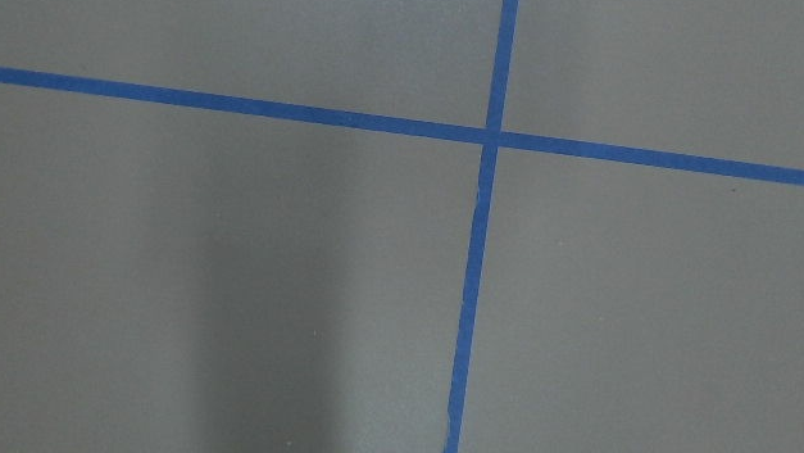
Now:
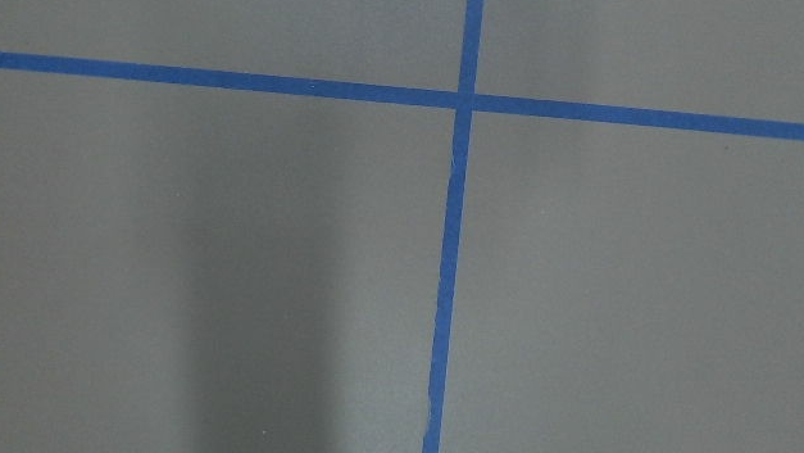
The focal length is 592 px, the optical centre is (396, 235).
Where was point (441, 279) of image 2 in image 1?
[464, 303]
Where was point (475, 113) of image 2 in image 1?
[501, 149]
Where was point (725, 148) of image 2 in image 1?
[732, 189]
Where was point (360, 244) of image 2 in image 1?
[389, 267]
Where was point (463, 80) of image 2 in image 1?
[491, 118]
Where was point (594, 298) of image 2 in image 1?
[607, 326]
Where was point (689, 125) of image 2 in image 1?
[699, 167]
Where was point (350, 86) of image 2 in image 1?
[385, 120]
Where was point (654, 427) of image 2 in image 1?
[660, 451]
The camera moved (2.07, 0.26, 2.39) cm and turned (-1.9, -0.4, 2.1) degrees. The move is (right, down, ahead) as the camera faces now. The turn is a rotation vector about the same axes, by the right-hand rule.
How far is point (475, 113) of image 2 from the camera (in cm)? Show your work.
Same point in image 1: (501, 149)
Lens distortion: small
Corrected for the turn = (501, 149) rotated by (1.9, 0.4, -2.1) degrees = (502, 125)
Shift in x = 502 - 475 = 27 px
Pixels from centre = 502 - 396 = 106 px
Depth = (focal length * move right - pixels from centre * move ahead) / shift = (592 * 2.07 - 106 * 2.39) / 27 = (1225.44 - 253.34) / 27 = 972.1 / 27 = 36.0 cm
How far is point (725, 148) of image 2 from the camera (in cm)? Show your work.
Same point in image 1: (732, 189)
Lens distortion: small
Corrected for the turn = (732, 189) rotated by (1.9, 0.4, -2.1) degrees = (736, 157)
Shift in x = 736 - 725 = 11 px
Pixels from centre = 736 - 396 = 340 px
Depth = (focal length * move right - pixels from centre * move ahead) / shift = (592 * 2.07 - 340 * 2.39) / 11 = (1225.44 - 812.6) / 11 = 412.84 / 11 = 37.5 cm
